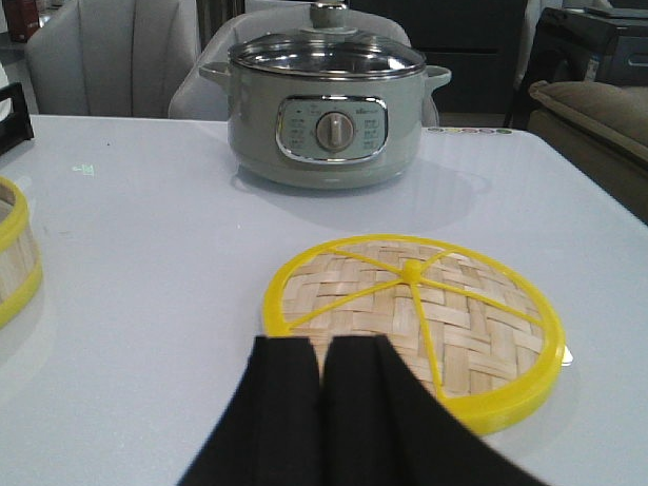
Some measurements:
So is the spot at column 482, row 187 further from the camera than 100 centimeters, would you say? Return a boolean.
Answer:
false
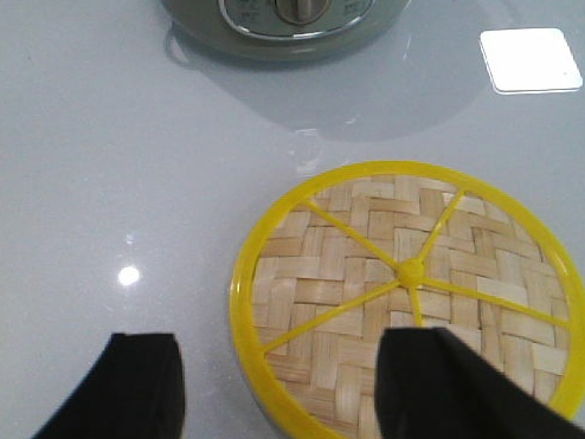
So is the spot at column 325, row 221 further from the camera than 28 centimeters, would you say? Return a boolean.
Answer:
true
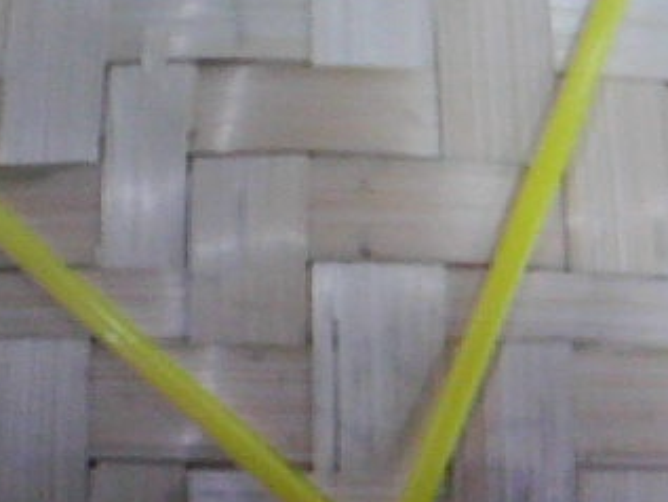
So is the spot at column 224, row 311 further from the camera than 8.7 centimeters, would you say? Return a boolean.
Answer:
true
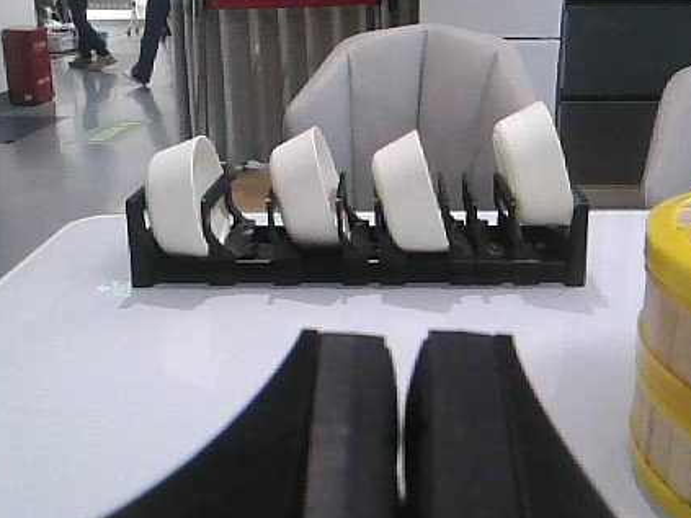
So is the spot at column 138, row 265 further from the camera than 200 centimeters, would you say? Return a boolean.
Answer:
false
